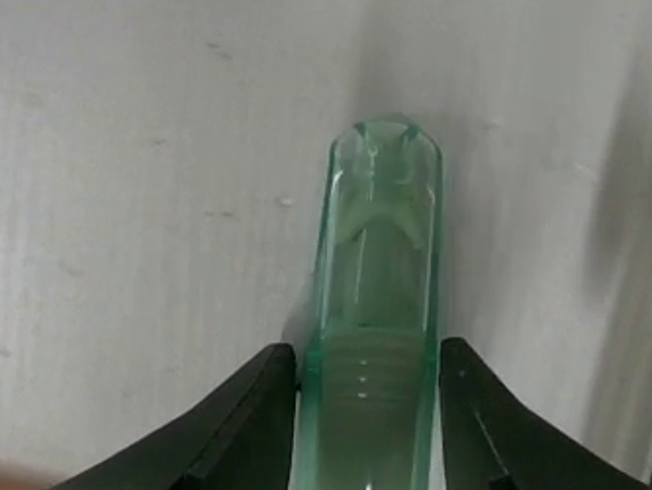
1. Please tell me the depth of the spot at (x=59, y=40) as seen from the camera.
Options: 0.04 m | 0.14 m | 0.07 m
0.14 m
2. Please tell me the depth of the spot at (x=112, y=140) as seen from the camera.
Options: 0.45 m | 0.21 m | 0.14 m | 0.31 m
0.14 m
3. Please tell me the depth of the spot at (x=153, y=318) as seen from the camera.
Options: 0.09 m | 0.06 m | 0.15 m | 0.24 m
0.15 m
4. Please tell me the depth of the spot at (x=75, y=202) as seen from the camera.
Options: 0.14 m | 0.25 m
0.14 m
